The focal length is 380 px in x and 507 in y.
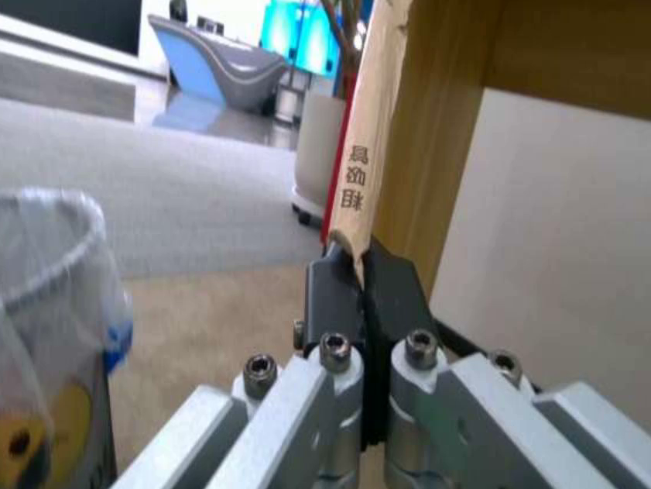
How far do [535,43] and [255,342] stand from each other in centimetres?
80.9

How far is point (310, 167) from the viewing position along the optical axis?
193.5 cm

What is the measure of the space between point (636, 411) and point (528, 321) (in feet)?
0.901

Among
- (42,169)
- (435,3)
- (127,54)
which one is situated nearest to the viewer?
(435,3)

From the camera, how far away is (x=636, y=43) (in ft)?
2.130

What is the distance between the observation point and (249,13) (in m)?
6.675

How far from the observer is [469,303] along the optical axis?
118.1cm

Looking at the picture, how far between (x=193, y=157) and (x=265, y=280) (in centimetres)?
153.1

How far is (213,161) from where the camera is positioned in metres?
2.622

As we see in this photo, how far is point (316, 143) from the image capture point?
74.48 inches

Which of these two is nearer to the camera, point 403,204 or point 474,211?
point 403,204

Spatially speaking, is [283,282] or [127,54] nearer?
[283,282]

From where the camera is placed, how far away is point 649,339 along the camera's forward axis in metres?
0.886

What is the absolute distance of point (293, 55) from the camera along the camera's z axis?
6.828 meters

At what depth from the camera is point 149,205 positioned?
1.600 metres

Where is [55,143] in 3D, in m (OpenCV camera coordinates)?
(-1.391, -0.389, 1.904)

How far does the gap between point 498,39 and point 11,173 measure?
1.700 metres

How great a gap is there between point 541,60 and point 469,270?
1.788 feet

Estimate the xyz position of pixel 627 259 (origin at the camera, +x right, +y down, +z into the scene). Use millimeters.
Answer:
(728, 27, 913)

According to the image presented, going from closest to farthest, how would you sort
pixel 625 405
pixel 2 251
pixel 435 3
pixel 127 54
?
pixel 2 251, pixel 435 3, pixel 625 405, pixel 127 54

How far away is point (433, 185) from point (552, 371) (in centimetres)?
57.1

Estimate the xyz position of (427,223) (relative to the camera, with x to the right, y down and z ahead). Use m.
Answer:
(0.221, -0.034, 0.824)

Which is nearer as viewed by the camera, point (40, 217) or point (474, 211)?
point (40, 217)
